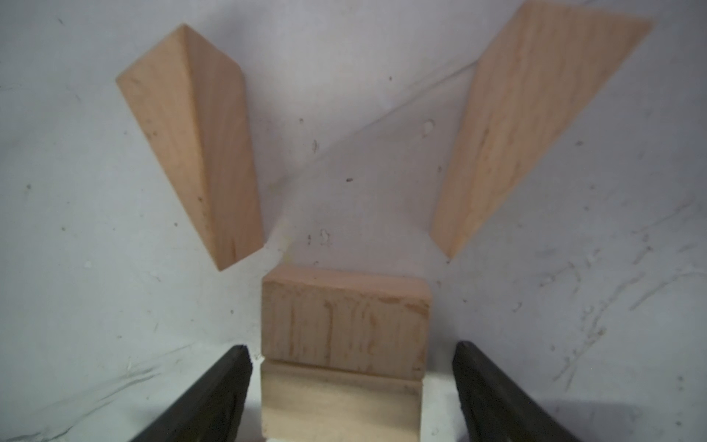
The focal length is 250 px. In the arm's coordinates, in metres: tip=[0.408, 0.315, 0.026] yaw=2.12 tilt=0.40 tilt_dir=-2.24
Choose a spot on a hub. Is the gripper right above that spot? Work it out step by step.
Hub: pixel (344, 321)
Going straight down, the gripper lands at: (350, 358)
Error right in the picture: about -0.001 m
Error up in the picture: about 0.017 m
Picture right, in the arm's axes = (cos(yaw), sin(yaw)) = (cos(2.12), sin(2.12)) = (-0.522, 0.853)
Picture up, in the arm's axes = (-sin(yaw), cos(yaw)) = (-0.853, -0.522)
Move = error right * picture right + error up * picture up = -0.001 * (-0.522, 0.853) + 0.017 * (-0.853, -0.522) = (-0.014, -0.010) m
Goal = tip + move = (0.408, 0.315) + (-0.014, -0.010) = (0.394, 0.305) m
Length of the move = sqrt((-0.014)^2 + (-0.010)^2) = 0.017 m
Lined up (within 0.02 m)? 0.017 < 0.02, so yes
